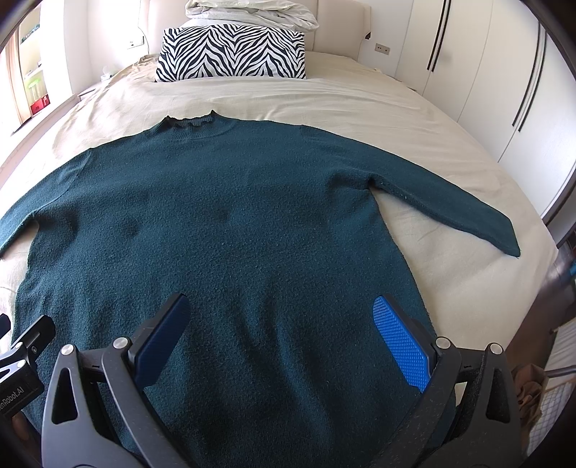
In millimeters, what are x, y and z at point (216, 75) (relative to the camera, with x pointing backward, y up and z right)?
(-670, 604, -248)

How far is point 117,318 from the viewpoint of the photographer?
0.149 m

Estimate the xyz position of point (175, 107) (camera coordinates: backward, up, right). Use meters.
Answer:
(-0.443, 0.310, -0.263)

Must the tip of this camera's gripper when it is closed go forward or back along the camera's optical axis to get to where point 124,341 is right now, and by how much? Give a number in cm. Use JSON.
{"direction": "back", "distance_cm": 6.9}

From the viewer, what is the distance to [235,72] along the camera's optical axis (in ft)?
2.221

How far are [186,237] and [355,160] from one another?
26.6 centimetres

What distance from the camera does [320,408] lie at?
0.128m

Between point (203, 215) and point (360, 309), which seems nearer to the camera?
point (360, 309)

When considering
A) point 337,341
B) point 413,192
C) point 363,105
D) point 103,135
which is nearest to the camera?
point 337,341

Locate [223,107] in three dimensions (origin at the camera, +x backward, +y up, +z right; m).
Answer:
(-0.442, 0.287, -0.135)

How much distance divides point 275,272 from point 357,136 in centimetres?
35.5

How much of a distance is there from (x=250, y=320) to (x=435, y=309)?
203mm

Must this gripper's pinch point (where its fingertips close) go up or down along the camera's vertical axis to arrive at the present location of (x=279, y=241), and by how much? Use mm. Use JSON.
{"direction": "up", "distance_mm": 27}

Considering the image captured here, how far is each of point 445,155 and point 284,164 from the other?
45.9cm

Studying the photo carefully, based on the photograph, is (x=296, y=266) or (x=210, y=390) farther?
(x=296, y=266)

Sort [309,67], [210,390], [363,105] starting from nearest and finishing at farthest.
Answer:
[210,390], [363,105], [309,67]

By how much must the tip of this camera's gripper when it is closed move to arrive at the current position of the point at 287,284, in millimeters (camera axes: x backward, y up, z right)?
(-66, -10, 4)

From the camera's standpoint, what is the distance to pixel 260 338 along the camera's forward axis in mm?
162

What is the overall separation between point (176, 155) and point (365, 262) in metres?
0.300

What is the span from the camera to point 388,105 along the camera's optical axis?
59.3 centimetres

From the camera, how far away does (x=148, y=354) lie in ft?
0.200

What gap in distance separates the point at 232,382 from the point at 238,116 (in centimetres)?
45.9

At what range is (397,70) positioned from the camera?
1.664m

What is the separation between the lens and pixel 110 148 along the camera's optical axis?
0.306m

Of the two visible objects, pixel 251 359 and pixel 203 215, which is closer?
pixel 251 359

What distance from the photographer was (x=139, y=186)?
0.806 feet

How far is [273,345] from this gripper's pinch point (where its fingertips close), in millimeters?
62
